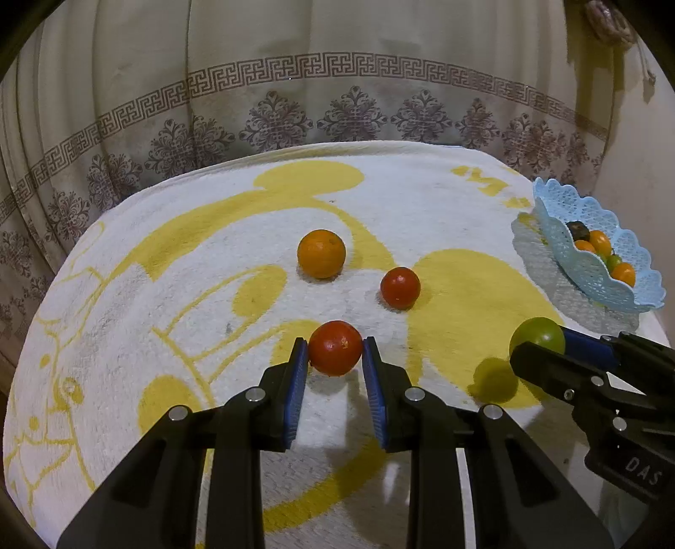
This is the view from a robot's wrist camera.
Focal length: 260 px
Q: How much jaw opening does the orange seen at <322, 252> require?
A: 37 millimetres
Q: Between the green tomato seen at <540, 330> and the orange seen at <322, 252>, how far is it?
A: 156 millimetres
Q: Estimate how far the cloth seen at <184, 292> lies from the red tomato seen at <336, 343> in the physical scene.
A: 157 millimetres
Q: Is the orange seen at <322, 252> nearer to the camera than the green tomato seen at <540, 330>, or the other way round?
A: the green tomato
